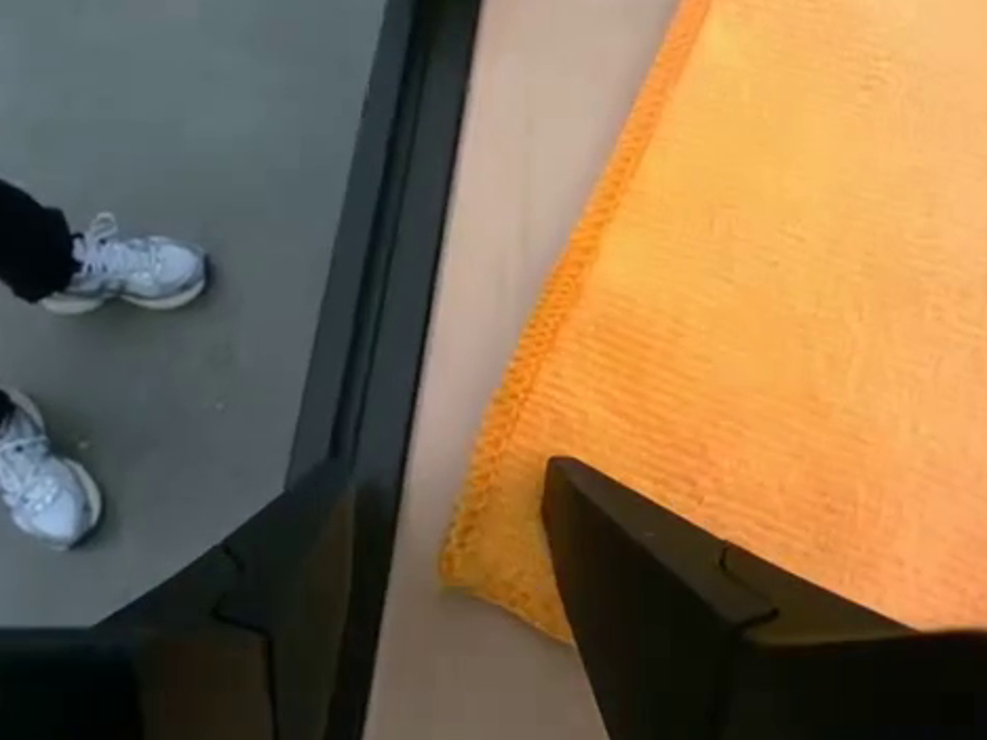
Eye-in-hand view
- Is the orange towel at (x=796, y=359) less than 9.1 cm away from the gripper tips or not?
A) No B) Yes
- B
